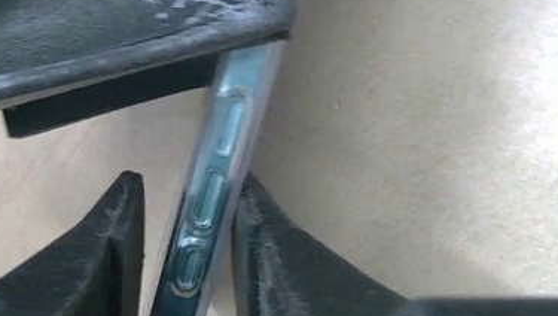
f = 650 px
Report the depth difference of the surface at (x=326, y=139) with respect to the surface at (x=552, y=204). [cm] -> 3.3 centimetres, approximately.
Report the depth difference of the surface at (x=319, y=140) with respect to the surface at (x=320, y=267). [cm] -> 9.5 centimetres, approximately.
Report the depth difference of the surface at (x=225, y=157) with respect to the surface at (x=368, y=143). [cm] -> -5.4 centimetres, approximately.
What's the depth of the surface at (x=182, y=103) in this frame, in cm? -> Looks like 21.9 centimetres.
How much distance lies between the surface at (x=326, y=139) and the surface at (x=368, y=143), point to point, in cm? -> They're about 1.3 centimetres apart.
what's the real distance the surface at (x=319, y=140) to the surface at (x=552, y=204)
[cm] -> My estimate is 6.2 centimetres.
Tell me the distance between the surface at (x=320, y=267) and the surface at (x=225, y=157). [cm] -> 3.8 centimetres or so.
